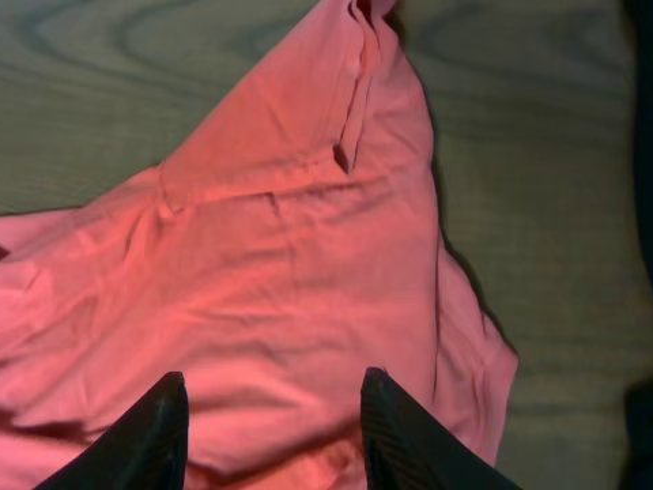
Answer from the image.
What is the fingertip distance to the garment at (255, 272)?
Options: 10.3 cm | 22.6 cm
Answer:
22.6 cm
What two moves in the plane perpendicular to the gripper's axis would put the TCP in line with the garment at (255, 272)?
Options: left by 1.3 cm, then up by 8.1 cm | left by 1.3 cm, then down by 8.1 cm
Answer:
left by 1.3 cm, then down by 8.1 cm
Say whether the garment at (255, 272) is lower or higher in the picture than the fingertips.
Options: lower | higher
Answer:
higher
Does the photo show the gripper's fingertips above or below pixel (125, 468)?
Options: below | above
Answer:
above
